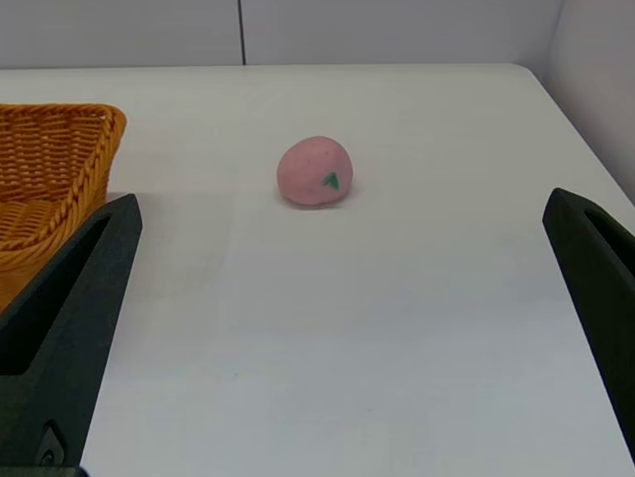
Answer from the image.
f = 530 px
Question: need distance the point at (227, 211) to the point at (129, 162)
Answer in cm. Round it.
Answer: 13 cm

Question: Using depth, how far is the point at (595, 29) from the point at (521, 58) (cm)? Round it.
Answer: 12 cm

Question: Range to the point at (227, 211) (cm)? Round it.
Answer: 43 cm

